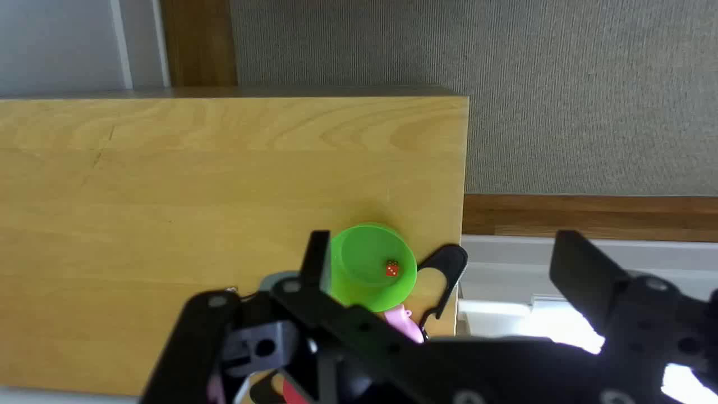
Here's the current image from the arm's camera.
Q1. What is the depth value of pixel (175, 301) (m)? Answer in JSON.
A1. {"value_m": 0.625}

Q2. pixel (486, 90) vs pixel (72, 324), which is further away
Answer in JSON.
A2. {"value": "pixel (486, 90)"}

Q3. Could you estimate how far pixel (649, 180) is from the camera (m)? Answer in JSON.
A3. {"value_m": 1.312}

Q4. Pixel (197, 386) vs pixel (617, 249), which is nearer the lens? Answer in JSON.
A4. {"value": "pixel (197, 386)"}

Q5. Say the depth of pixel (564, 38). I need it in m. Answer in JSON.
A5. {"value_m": 1.198}

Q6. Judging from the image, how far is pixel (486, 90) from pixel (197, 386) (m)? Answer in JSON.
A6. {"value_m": 1.317}

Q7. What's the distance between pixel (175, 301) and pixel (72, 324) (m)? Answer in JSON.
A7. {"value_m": 0.190}

